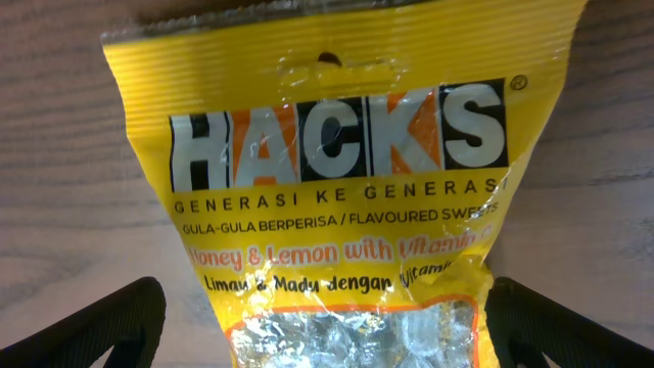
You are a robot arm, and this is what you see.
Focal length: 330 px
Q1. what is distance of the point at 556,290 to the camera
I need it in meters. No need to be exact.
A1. I'd estimate 0.13m.

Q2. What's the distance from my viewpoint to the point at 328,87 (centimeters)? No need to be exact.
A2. 8cm from the camera.

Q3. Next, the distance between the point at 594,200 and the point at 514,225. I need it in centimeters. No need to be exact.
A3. About 3cm, straight-line.

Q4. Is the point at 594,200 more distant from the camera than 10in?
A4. No

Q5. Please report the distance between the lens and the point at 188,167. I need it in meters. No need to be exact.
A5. I'd say 0.09m.

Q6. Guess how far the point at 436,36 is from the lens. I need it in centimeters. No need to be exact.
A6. 7cm.

